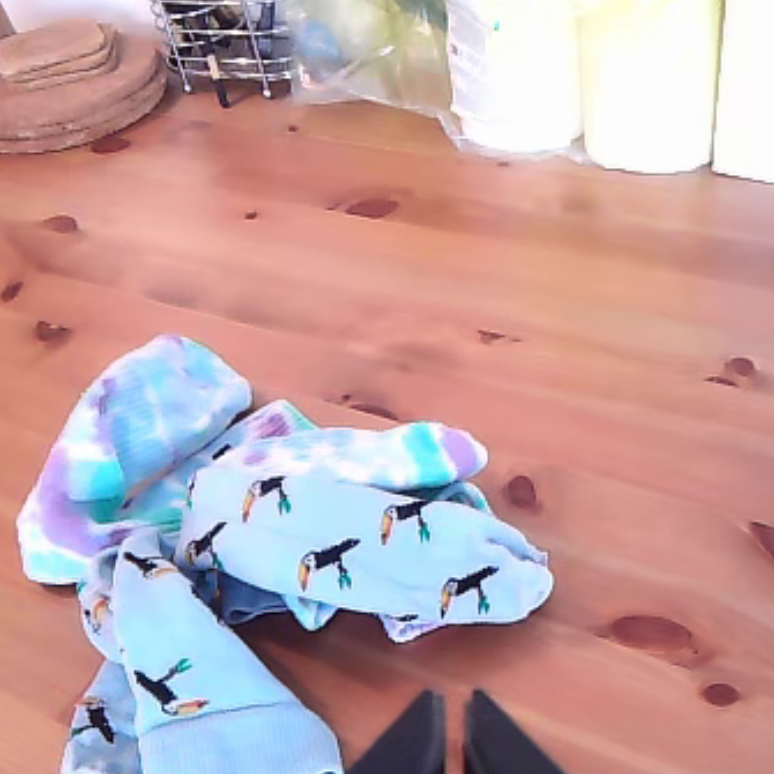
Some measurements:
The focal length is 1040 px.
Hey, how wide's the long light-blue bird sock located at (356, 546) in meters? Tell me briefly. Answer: Maybe 0.051 meters.
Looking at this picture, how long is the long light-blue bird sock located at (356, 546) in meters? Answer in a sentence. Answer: I'd put the long light-blue bird sock located at (356, 546) at 0.161 meters.
